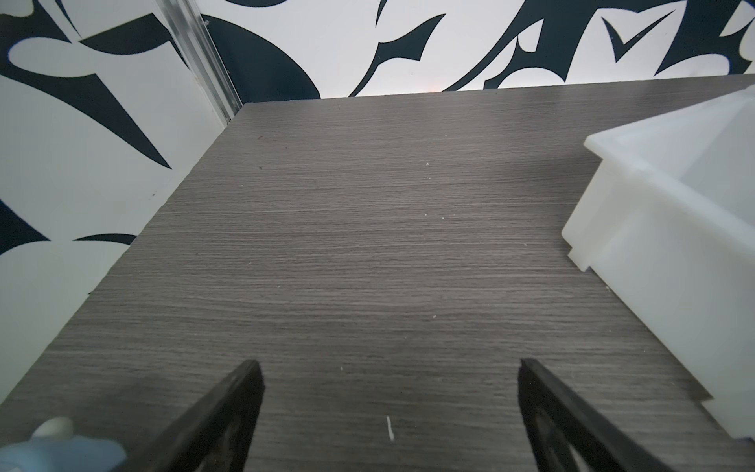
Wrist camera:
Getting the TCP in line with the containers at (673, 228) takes 142mm right and 28mm up.
